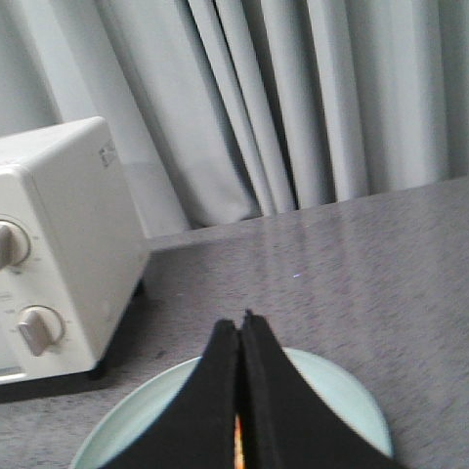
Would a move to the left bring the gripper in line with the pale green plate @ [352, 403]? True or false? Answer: False
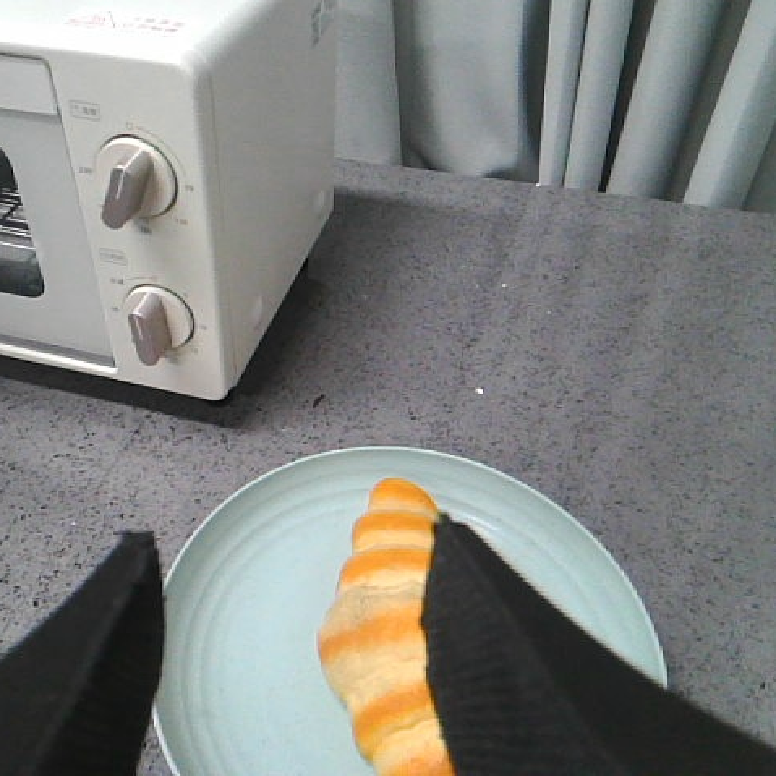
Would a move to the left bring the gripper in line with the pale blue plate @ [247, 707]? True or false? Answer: True
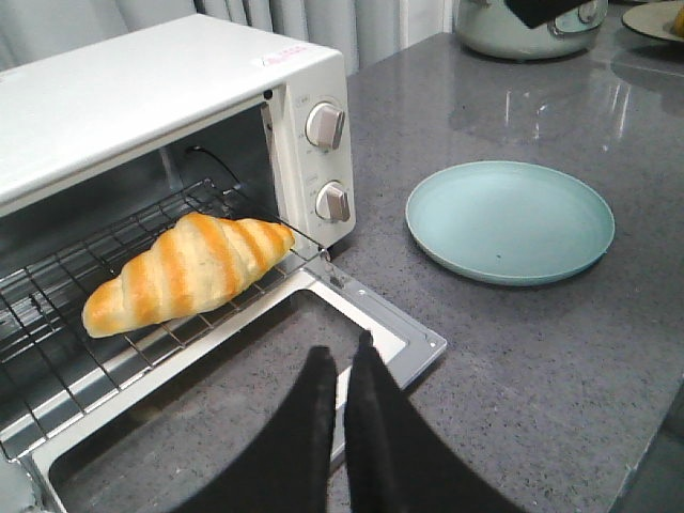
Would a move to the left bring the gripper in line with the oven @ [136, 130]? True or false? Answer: True
